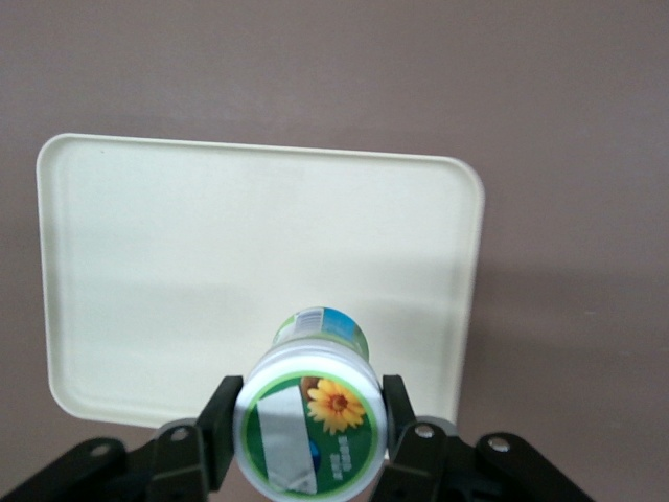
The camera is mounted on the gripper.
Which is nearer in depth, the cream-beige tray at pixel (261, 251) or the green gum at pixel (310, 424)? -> the green gum
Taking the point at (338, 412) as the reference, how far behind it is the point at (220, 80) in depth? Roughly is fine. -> 20 centimetres
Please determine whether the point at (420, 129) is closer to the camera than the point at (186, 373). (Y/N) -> Y
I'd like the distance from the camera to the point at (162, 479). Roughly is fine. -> 8 centimetres
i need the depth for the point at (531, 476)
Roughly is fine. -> 9 centimetres
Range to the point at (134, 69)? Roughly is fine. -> 34 centimetres
